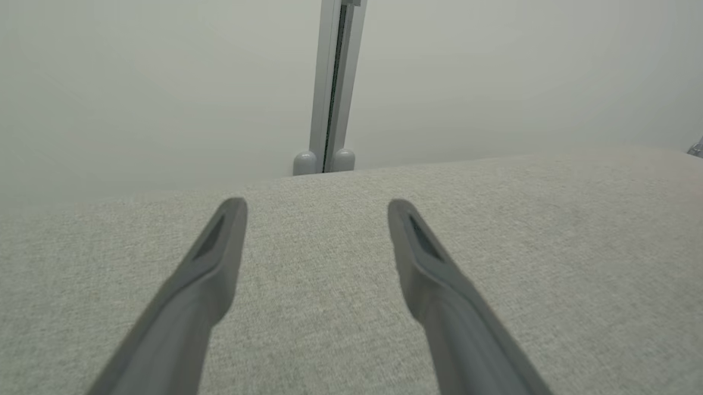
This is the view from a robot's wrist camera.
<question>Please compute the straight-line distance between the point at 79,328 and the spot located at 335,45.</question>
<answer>around 494 mm</answer>
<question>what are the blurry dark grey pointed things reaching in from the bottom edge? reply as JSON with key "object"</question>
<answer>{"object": "gripper fingers"}</answer>
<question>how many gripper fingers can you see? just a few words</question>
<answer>two fingers</answer>
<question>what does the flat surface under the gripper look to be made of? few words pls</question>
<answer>woven fabric</answer>
